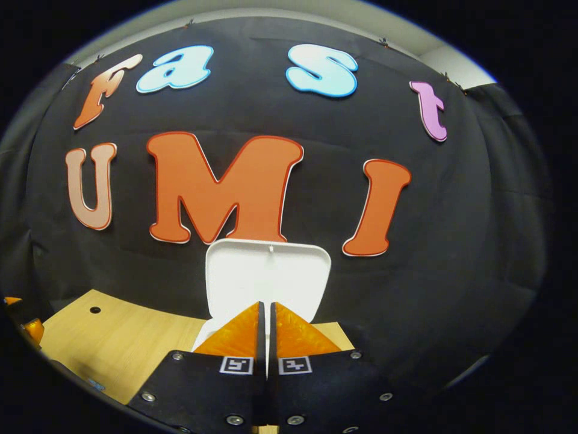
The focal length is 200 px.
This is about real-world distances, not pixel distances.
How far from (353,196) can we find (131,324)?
2.697ft

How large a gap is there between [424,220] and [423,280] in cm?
29.7

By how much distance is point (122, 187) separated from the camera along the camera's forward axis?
351 millimetres

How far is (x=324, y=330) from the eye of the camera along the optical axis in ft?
1.861

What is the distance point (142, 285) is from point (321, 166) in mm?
653

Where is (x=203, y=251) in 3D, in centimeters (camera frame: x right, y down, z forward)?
(-21.1, 9.8, 44.0)

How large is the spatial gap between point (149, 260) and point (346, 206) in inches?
22.15

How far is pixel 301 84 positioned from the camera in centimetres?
37.1

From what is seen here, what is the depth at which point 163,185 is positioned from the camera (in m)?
0.373

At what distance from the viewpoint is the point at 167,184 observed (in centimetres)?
37.4

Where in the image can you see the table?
(119, 343)

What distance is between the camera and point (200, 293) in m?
0.477

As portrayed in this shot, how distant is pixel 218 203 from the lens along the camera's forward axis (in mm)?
411

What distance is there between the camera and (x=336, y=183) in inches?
17.77

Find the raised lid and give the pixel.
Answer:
(267, 274)

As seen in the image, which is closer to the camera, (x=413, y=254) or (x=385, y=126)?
(x=385, y=126)

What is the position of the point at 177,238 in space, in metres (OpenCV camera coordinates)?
(-0.272, 0.059, 0.415)

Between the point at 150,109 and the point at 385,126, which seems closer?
the point at 150,109

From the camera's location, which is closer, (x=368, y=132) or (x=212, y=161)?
(x=212, y=161)
